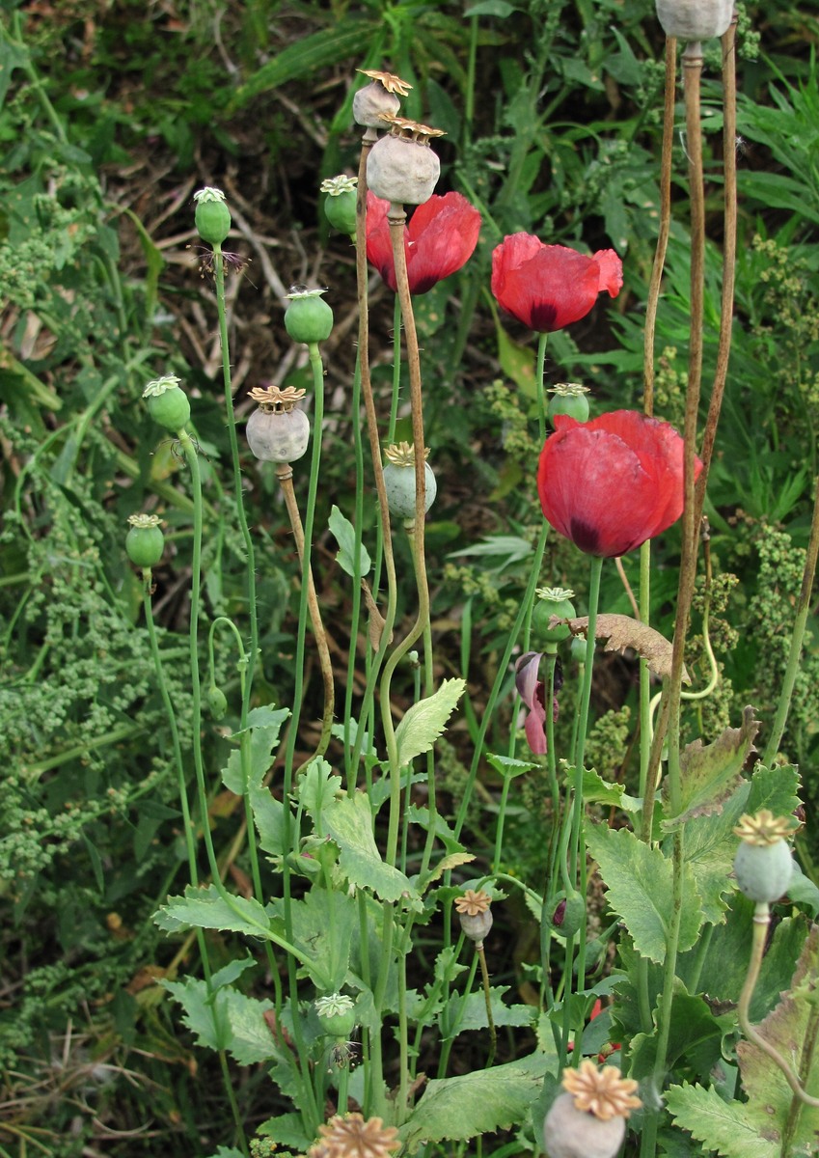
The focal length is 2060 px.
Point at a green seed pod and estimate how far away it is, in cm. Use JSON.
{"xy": [764, 856], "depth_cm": 90.8}
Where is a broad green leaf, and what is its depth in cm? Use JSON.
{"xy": [643, 890], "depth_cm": 114.9}
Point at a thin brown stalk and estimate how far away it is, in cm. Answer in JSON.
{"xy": [724, 259], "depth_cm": 98.1}
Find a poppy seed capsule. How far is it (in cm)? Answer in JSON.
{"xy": [404, 163], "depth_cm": 98.9}
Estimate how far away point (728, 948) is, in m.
1.219
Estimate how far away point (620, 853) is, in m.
1.150
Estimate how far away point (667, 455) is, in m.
1.072
